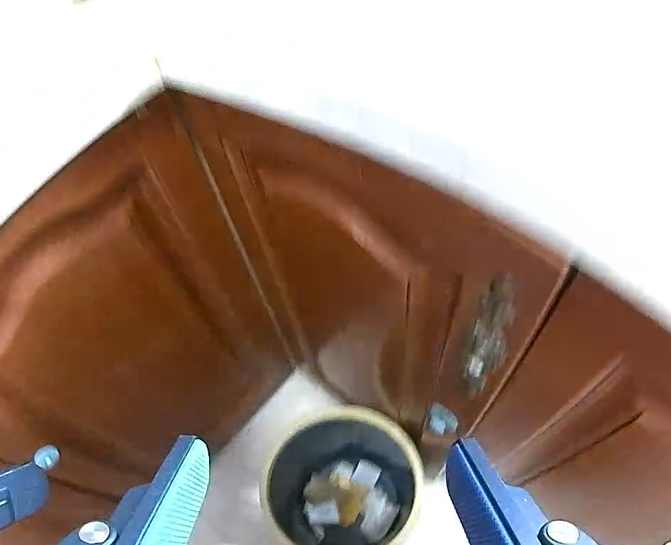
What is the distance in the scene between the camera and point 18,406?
40.4cm

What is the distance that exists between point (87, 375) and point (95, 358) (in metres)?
0.028

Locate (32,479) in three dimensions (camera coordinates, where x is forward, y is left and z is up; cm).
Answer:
(8.3, 7.8, -5.0)

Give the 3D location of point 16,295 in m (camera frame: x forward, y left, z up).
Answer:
(0.348, 0.313, -0.010)

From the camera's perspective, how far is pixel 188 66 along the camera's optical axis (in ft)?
1.135

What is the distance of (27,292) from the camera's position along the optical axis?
358 millimetres

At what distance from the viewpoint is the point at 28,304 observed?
0.364m

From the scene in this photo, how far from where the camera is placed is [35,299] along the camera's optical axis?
36.9 cm

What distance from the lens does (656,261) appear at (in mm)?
195

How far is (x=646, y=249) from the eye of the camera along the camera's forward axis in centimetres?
19.7

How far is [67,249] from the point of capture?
1.239ft

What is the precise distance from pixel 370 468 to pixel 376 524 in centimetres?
11.1

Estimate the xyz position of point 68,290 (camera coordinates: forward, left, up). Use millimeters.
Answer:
(402, 282, -11)

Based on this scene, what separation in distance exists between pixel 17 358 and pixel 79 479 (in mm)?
299

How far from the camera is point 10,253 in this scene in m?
0.324
